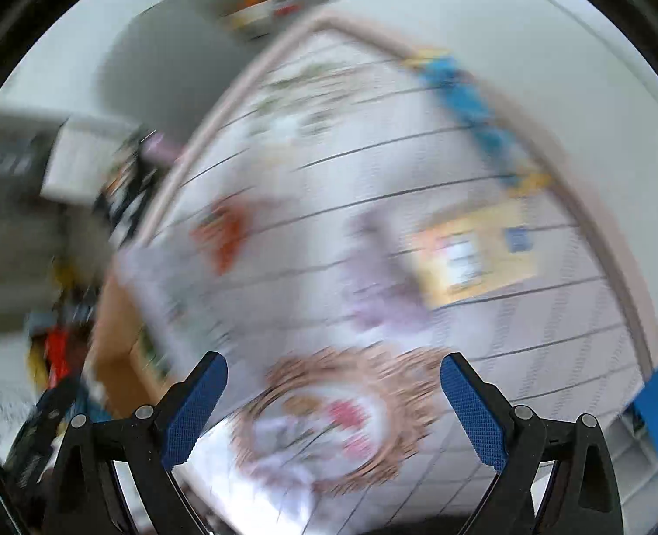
1. is the camera less than 20 centimeters away from the spot at pixel (388, 314)
no
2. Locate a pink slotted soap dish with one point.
There isn't a pink slotted soap dish in this view.
3. Point to the lilac cloth.
(379, 284)
4. What is the Euclidean distance between the spot at pixel (535, 373) and the spot at pixel (439, 278)? Reply in plain English.
14.9 centimeters
